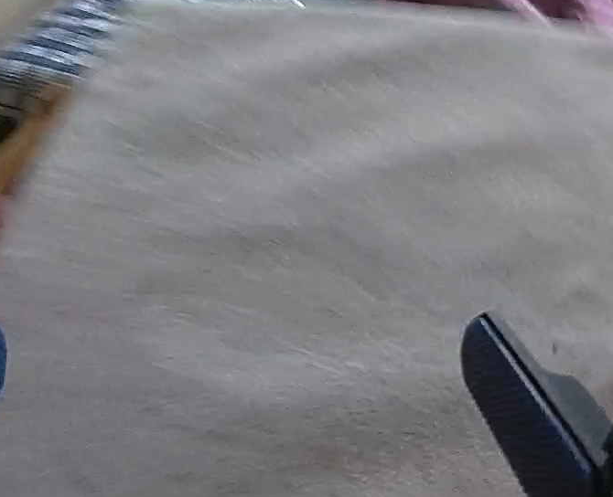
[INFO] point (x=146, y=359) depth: 21.1 cm
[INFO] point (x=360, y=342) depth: 22.1 cm
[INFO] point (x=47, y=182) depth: 26.5 cm
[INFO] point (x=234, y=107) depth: 30.6 cm
